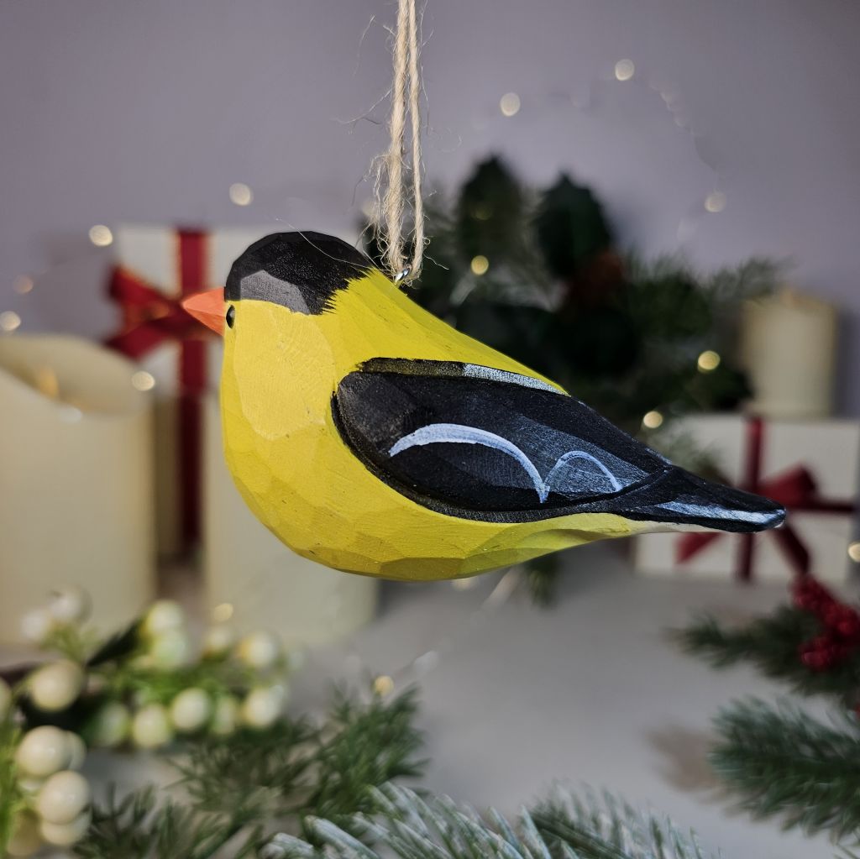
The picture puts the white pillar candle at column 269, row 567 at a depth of 37.0cm.
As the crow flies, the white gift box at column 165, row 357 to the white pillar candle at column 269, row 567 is 10.5cm.
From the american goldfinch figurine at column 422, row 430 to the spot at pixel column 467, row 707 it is 13.0cm.
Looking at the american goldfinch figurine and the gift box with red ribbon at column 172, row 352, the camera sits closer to the american goldfinch figurine.
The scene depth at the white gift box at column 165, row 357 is 44.2cm.
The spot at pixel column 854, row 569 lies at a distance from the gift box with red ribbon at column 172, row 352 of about 24.5cm.
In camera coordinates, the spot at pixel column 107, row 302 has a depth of 44.5cm.
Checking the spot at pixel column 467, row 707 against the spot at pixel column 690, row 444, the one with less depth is the spot at pixel column 467, row 707.
